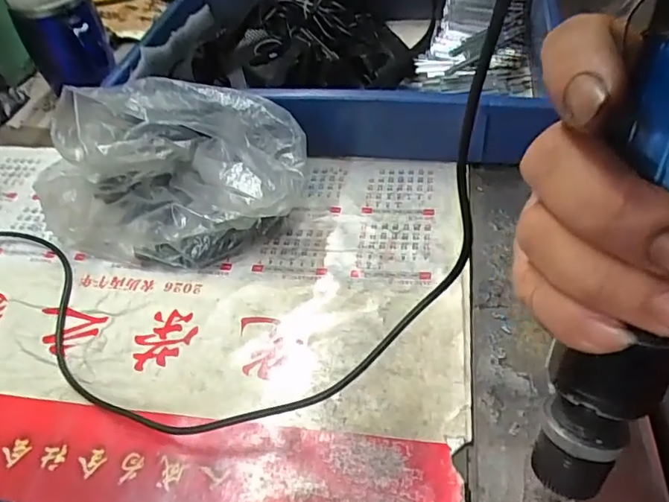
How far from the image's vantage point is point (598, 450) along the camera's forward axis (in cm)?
17.4

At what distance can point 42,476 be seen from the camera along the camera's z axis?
339 mm

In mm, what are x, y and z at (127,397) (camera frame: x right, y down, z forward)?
(-144, 102, 371)

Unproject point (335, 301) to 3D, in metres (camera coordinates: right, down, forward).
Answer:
(0.001, 0.038, 0.407)

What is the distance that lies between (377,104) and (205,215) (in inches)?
6.80

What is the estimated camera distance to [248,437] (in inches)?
13.64

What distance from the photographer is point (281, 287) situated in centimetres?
42.2

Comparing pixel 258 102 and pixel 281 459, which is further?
pixel 258 102

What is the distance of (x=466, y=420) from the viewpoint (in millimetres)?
333

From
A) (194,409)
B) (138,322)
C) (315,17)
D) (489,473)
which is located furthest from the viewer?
(315,17)

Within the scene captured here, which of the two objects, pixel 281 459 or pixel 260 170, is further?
pixel 260 170

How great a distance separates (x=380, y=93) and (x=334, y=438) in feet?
0.908

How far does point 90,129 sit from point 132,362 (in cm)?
21.1

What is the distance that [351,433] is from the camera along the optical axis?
1.105 feet

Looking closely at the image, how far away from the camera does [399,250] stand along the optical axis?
434mm

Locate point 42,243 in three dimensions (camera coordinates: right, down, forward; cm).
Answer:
(-25.9, -0.6, 47.3)

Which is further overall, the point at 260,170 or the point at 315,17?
the point at 315,17

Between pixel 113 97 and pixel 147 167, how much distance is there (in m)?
0.066

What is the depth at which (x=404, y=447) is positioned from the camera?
32.7 centimetres

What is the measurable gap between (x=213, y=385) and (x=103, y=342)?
0.323 ft

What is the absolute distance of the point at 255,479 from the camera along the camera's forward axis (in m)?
0.325

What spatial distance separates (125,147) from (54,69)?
0.228 m

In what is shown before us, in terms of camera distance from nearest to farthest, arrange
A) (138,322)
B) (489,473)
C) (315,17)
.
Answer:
1. (489,473)
2. (138,322)
3. (315,17)
